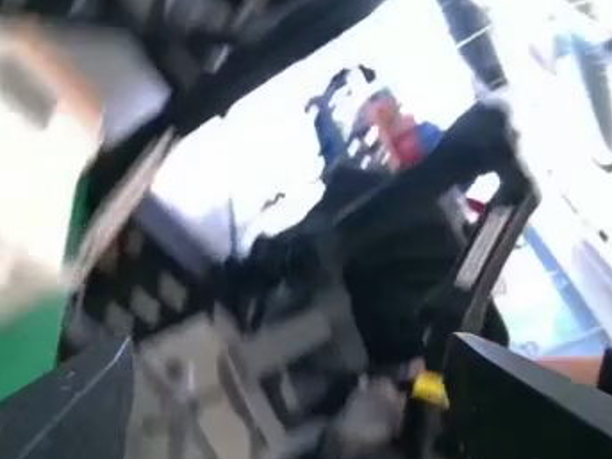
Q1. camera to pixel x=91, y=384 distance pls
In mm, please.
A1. roughly 79mm

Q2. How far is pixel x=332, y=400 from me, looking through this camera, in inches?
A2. roughly 50.5in

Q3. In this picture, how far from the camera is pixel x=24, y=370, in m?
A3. roughly 0.381m

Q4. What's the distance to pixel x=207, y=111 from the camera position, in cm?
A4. roughly 55.5cm

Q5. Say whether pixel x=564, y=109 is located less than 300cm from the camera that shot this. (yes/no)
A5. no

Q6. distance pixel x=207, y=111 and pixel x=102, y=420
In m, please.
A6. roughly 0.496m

